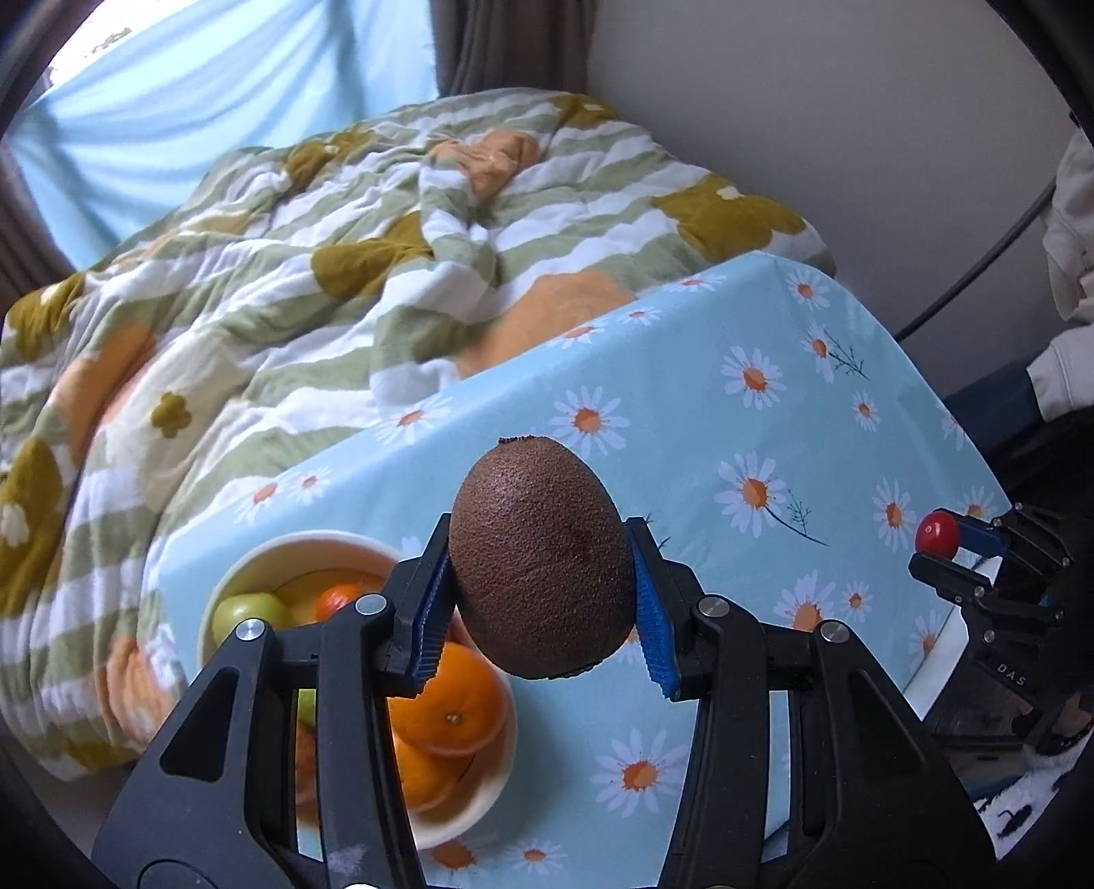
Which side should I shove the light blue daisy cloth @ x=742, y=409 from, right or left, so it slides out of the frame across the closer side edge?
left

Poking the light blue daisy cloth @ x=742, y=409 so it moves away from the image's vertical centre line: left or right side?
left

